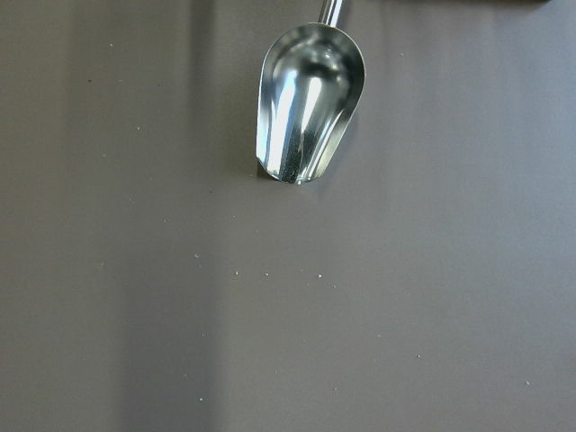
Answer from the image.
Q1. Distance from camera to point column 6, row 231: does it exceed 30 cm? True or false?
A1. True.

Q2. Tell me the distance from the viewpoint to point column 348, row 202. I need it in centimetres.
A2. 41.2 cm.

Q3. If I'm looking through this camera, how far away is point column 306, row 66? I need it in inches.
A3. 15.7 in.

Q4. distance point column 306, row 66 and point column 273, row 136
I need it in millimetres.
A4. 74 mm.

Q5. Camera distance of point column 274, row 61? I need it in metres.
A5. 0.390 m.

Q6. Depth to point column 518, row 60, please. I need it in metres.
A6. 0.435 m.

